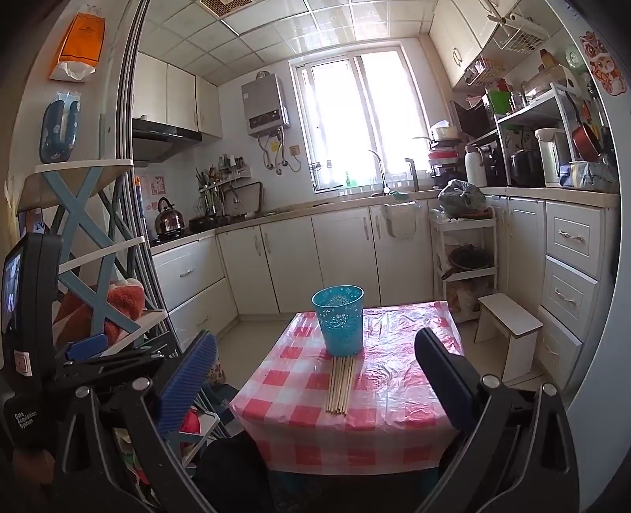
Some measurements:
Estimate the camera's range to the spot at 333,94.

It's about 6.0 ft away.

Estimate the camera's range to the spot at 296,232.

It's about 5.3 ft away.

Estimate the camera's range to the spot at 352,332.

It's about 1.9 ft away.

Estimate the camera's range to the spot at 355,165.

It's about 6.4 ft away.

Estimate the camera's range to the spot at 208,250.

It's about 5.4 ft away.

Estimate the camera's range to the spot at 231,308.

It's about 6.0 ft away.

